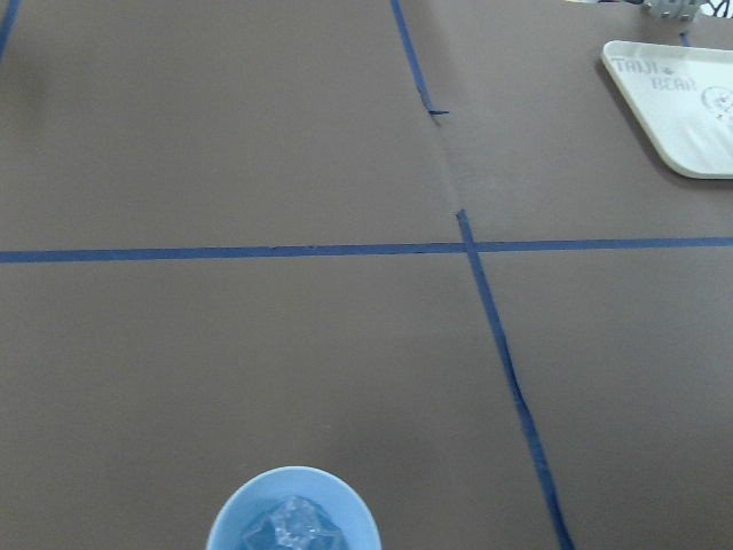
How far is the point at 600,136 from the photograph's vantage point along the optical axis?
56.2 centimetres

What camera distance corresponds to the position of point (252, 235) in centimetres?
42.4

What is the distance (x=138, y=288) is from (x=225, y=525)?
0.648 ft

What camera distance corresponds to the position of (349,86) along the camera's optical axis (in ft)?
1.775

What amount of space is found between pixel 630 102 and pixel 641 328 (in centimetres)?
29.1

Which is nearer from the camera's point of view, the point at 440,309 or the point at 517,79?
the point at 440,309

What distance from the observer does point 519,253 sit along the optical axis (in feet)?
1.500

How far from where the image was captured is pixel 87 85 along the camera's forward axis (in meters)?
0.484

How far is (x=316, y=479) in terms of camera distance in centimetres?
26.0

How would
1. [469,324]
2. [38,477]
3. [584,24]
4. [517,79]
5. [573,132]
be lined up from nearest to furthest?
[38,477] < [469,324] < [573,132] < [517,79] < [584,24]

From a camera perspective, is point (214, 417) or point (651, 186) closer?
point (214, 417)

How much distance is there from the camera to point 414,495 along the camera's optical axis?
33.6 centimetres

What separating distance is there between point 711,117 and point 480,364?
0.456m

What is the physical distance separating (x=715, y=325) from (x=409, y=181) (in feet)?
0.944

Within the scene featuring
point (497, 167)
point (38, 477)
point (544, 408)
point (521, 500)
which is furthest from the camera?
point (497, 167)

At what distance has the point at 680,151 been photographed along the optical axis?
1.856 feet

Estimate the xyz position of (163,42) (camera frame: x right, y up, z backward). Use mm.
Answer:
(-204, 235, -532)

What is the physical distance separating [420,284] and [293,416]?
0.145 metres

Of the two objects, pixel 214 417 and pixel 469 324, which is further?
pixel 469 324

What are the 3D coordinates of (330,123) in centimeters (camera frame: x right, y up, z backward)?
(-3.5, 14.8, -50.8)

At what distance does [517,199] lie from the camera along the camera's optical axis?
19.37 inches

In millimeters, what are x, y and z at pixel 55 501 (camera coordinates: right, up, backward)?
(-178, -128, -303)

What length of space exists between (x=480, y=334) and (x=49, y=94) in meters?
0.427
